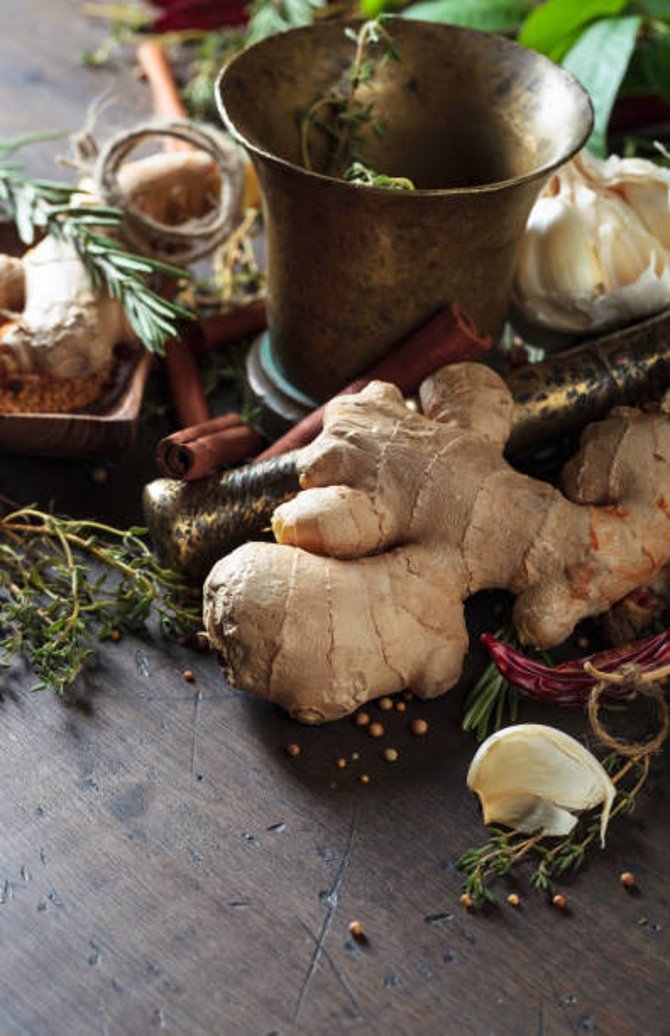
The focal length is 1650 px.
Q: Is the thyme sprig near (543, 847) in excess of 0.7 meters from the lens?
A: nope
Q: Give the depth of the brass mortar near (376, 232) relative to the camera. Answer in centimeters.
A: 38.9 centimeters
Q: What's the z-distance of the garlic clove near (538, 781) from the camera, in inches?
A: 14.1 inches
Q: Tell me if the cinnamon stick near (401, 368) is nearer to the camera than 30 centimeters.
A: nope
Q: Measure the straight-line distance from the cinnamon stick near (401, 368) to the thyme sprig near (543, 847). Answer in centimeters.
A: 12.3 centimeters
